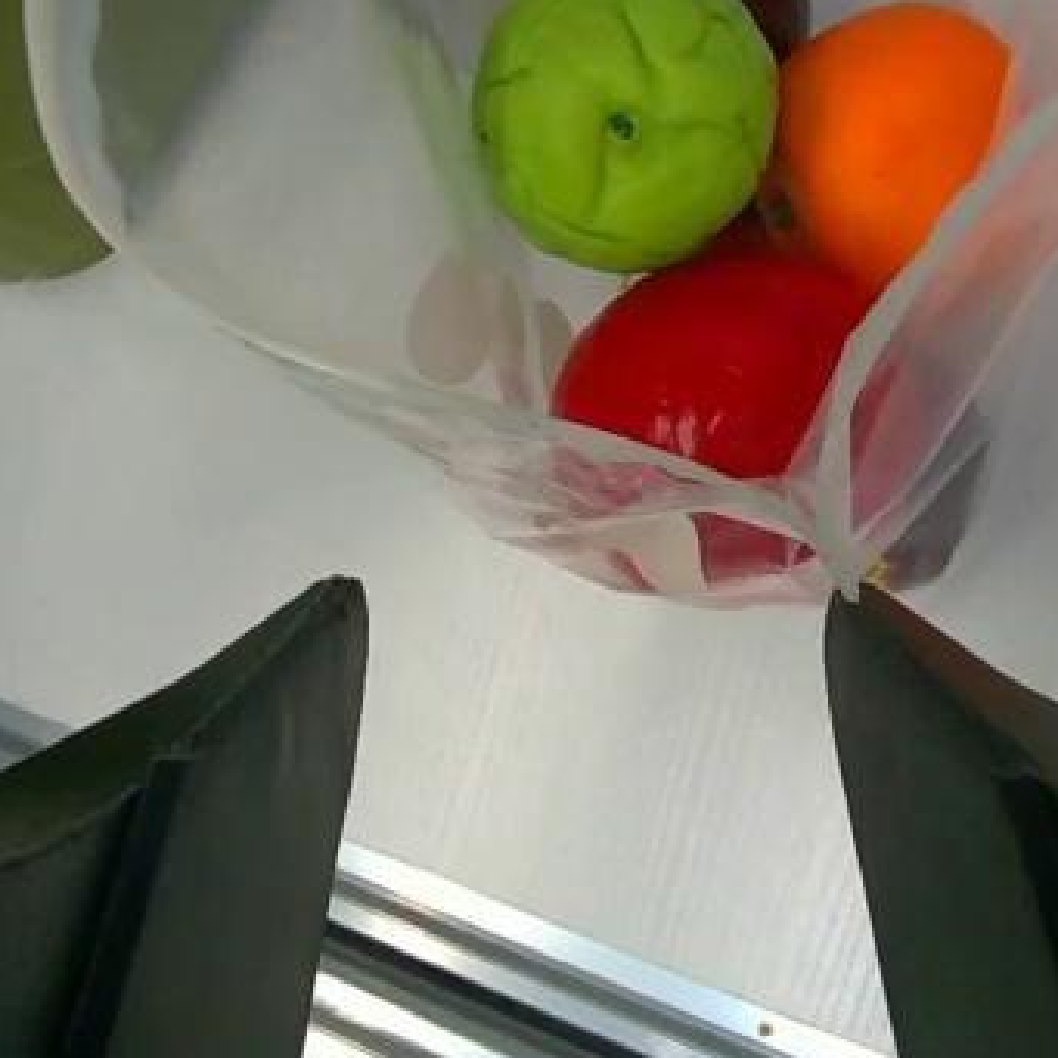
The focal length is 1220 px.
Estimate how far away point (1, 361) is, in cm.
46.3
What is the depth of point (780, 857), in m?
0.369
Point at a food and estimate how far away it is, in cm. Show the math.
Position in the image: (625, 107)
Edge pixels: (482, 71), (766, 148)
Span in the image = sqrt((766 - 482)^2 + (148 - 71)^2) = 294 px
Real span: about 6.0 cm
Distance from the camera = focal length * real span / span in the image = 1220 * 6.0 / 294 = 24.9 cm
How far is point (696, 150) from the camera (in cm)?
23.8
